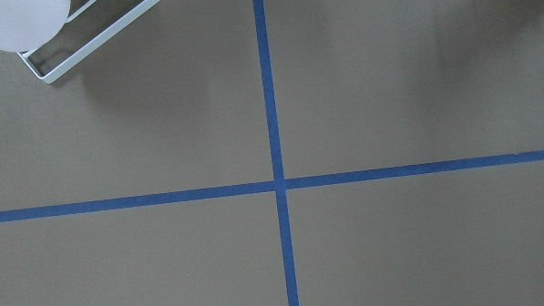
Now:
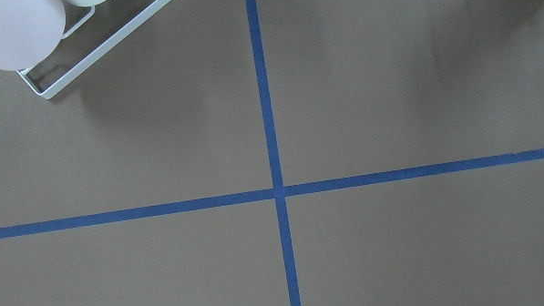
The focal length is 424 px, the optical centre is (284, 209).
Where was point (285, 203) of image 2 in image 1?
[285, 196]
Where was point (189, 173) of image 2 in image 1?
[190, 163]
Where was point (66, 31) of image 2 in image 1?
[70, 15]
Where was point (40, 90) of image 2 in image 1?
[41, 74]
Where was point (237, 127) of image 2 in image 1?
[239, 118]
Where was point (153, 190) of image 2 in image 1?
[153, 179]
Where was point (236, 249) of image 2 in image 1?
[235, 240]
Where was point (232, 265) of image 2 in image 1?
[231, 256]
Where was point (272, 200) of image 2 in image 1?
[273, 193]
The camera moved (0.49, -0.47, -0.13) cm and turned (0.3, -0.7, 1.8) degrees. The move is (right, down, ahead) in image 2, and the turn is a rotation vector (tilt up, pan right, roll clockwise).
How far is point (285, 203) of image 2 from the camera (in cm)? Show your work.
In image 1: (285, 196)
Lens distortion: small
With the camera's turn undone = (285, 196) rotated by (-0.3, 0.7, -1.8) degrees = (290, 198)
Parallax in x = 290 - 285 = 5 px, too small to triangulate
Depth by eye ≈ 40.6 cm
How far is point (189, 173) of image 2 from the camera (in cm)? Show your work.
In image 1: (190, 163)
Lens distortion: small
With the camera's turn undone = (190, 163) rotated by (-0.3, 0.7, -1.8) degrees = (194, 168)
Parallax in x = 194 - 189 = 5 px, too small to triangulate
Depth by eye ≈ 40.3 cm
